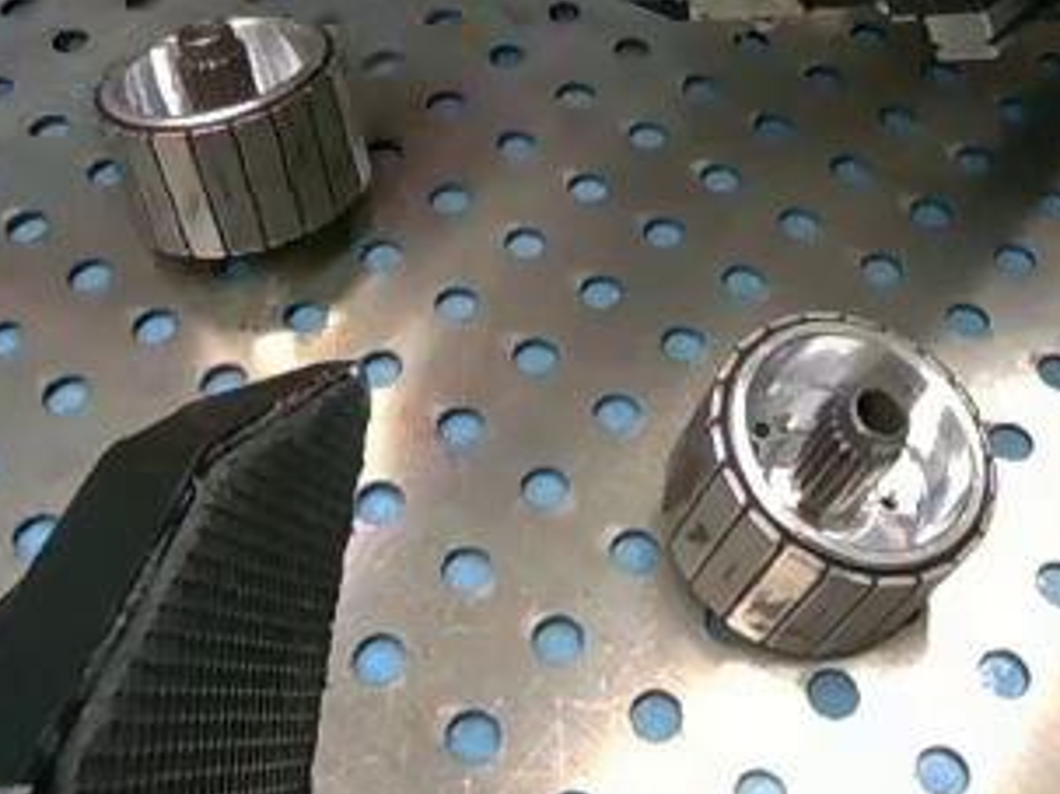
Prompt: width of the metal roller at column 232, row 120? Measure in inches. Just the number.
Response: 1.2

